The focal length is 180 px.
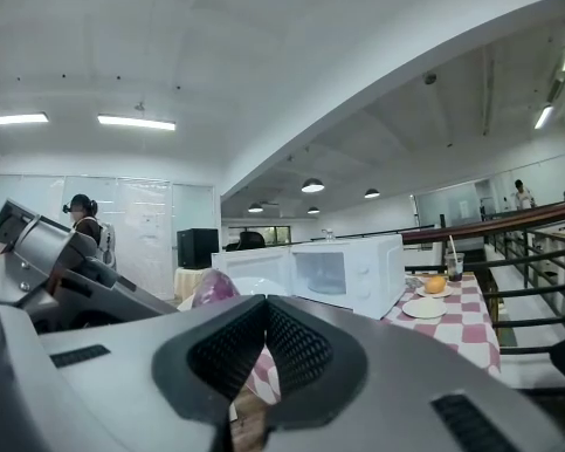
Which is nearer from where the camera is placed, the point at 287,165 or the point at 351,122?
the point at 351,122

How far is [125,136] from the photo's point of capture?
2.668 metres

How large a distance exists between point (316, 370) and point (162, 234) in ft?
12.888

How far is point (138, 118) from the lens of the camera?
181.0 cm

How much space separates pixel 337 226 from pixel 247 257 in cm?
611.1

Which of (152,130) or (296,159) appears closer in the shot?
(152,130)

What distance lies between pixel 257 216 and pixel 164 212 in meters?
3.663

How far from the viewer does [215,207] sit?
376.4 centimetres

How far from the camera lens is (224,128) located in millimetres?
3419

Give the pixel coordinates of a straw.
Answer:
(453, 246)

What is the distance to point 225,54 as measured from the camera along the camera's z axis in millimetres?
1802

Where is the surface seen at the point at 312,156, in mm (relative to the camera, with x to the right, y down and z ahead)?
(782, -1741, 4223)

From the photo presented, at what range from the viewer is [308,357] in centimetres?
7.2

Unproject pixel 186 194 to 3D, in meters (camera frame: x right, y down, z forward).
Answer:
(-2.059, -0.650, 3.446)

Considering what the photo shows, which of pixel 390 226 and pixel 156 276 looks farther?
pixel 390 226

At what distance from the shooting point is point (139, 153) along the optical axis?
293.5cm

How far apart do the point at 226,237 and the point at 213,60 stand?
5.112m

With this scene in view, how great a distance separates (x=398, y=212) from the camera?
16.966 ft

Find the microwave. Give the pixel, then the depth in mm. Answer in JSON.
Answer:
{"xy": [343, 266], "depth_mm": 643}
